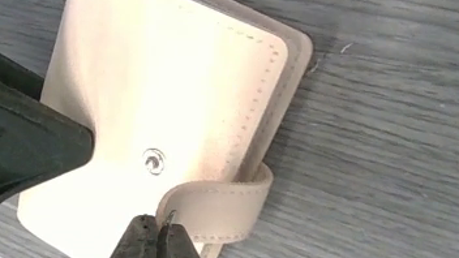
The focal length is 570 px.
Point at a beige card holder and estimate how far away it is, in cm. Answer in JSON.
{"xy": [176, 69], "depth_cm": 16.1}
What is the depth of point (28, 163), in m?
0.173
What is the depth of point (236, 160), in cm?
16.2
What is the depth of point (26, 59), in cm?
21.0
